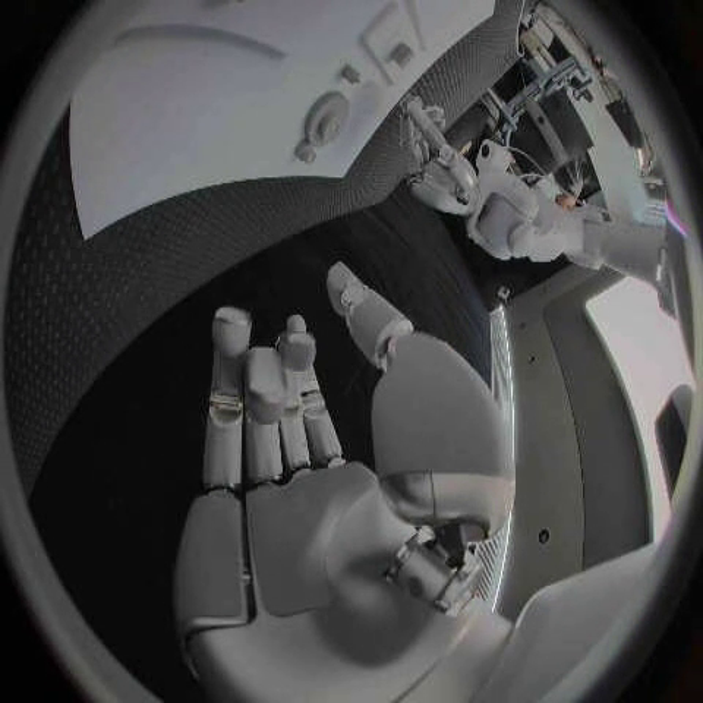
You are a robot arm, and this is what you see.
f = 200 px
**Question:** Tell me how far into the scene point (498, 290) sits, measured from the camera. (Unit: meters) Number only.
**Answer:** 2.38

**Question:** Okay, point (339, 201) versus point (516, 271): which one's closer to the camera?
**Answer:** point (339, 201)

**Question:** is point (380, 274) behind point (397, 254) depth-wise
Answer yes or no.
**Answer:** No

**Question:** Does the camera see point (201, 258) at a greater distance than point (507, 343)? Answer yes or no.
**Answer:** No

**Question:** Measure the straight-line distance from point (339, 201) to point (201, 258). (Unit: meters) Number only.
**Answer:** 0.34

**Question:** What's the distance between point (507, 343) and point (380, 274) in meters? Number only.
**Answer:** 2.37

